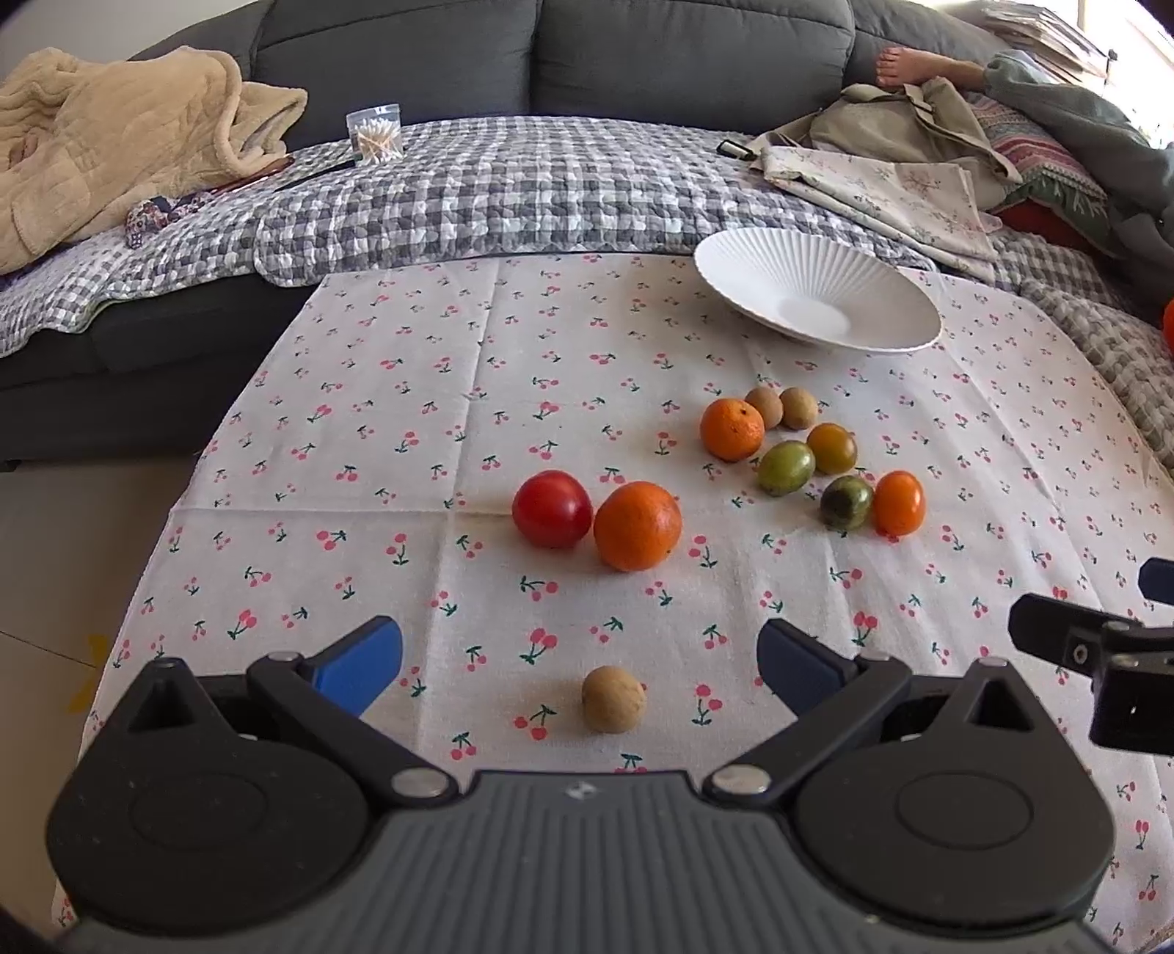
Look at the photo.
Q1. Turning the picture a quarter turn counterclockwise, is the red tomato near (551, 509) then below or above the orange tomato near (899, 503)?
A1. below

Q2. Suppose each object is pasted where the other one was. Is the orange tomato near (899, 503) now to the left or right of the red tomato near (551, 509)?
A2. left

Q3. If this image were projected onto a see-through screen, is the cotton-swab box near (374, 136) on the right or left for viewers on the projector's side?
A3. left

